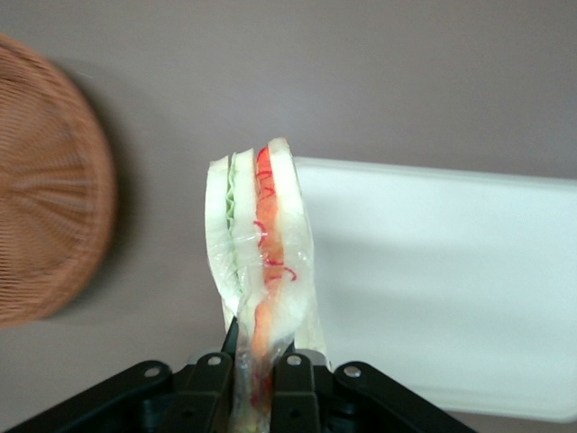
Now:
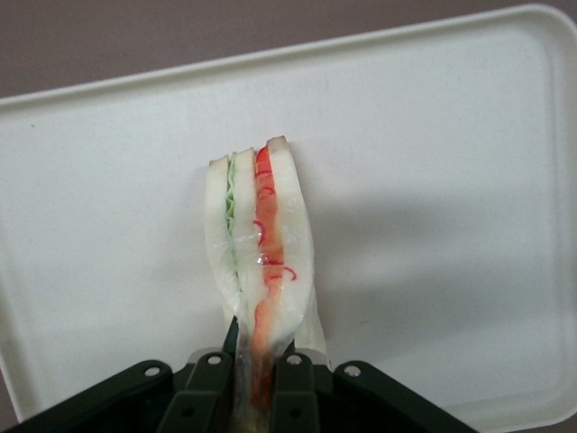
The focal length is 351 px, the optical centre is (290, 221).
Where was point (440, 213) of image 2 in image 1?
[530, 282]
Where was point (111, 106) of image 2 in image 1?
[369, 176]
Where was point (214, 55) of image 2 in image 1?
[434, 165]
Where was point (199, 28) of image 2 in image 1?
[431, 149]
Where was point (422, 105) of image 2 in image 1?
[538, 221]
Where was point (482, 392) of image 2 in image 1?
[524, 394]
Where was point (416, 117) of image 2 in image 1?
[532, 227]
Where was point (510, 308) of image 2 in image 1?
[555, 348]
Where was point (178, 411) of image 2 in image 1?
on the gripper
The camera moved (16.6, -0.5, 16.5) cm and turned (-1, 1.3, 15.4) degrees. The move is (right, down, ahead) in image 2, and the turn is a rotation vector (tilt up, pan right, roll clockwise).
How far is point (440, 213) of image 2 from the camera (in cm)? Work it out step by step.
Match in image 1: (530, 282)
Lens distortion: small
With the camera's turn undone = (530, 282) rotated by (1, -1.3, -15.4) degrees = (525, 211)
Disparity in x = 525 - 440 = 85 px
Pixels from centre = 525 - 290 = 235 px
Depth = (focal length * move right - pixels from centre * move ahead) / disparity = (351 * 16.6 - 235 * 16.5) / 85 = (5826.6 - 3877.5) / 85 = 1949.1 / 85 = 22.9 cm
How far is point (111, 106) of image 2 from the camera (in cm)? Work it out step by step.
Match in image 1: (369, 176)
Lens distortion: small
With the camera's turn undone = (369, 176) rotated by (1, -1.3, -15.4) degrees = (345, 152)
Disparity in x = 345 - 111 = 234 px
Pixels from centre = 345 - 290 = 55 px
Depth = (focal length * move right - pixels from centre * move ahead) / disparity = (351 * 16.6 - 55 * 16.5) / 234 = (5826.6 - 907.5) / 234 = 4919.1 / 234 = 21.0 cm
